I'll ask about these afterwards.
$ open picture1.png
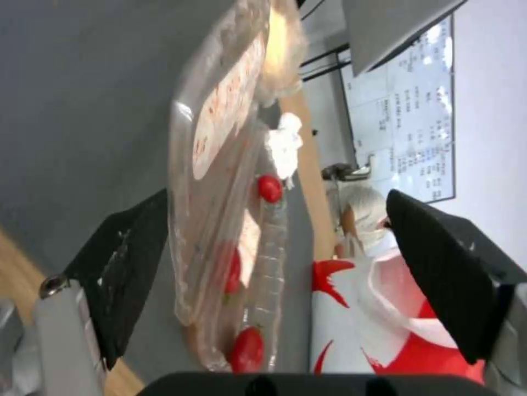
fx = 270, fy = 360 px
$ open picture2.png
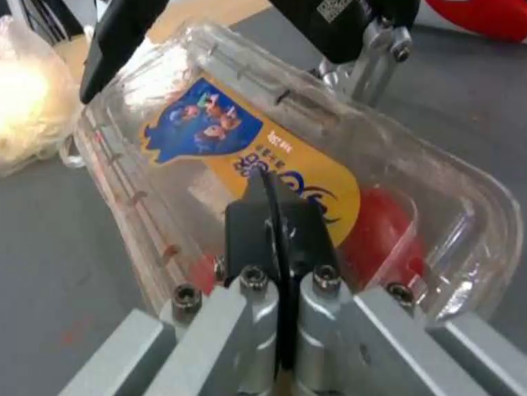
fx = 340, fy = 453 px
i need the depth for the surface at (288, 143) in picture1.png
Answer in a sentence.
Seen from the camera, the surface at (288, 143) in picture1.png lies at a depth of 38.1 cm.

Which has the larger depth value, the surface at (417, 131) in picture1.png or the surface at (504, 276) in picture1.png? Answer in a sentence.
From the camera's viewpoint, the farther of the surface at (417, 131) in picture1.png and the surface at (504, 276) in picture1.png is the surface at (417, 131) in picture1.png.

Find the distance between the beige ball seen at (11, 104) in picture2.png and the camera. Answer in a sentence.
The distance from the camera to the beige ball seen at (11, 104) in picture2.png is 22.7 cm.

